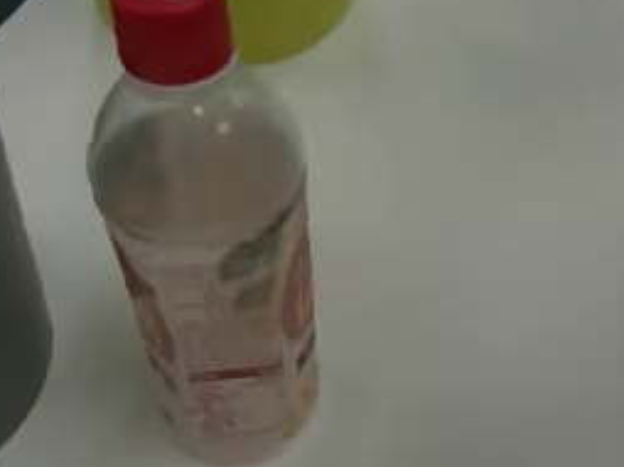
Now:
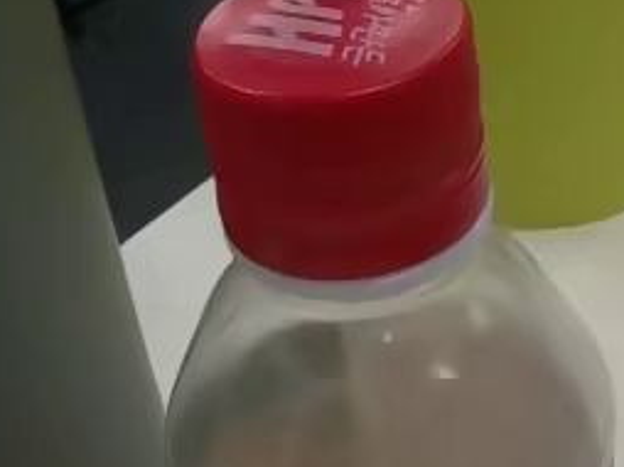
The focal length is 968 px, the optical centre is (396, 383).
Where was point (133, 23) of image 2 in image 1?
out of view
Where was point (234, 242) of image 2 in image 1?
[128, 74]
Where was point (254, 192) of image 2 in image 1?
[140, 52]
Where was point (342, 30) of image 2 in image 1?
out of view
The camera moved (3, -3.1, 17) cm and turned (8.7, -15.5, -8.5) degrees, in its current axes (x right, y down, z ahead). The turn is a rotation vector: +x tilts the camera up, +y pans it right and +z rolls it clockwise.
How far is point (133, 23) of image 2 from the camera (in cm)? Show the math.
Match in image 1: out of view, so can't triangulate
Depth by eye ≈ 210.6 cm
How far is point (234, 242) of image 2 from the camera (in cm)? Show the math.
Match in image 1: (128, 74)
Lens distortion: small
With the camera's turn undone = (128, 74) rotated by (-8.7, 15.5, 8.5) degrees = (435, 222)
Parallax in x = 435 − 234 = 201 px
Pixels from centre = 435 − 396 = 39 px
Depth = (focal length × move right − pixels from centre × move ahead) / parallax = (968 × 3 − 39 × 17) / 201 = (2904 − 663) / 201 = 2241 / 201 = 11.1 cm
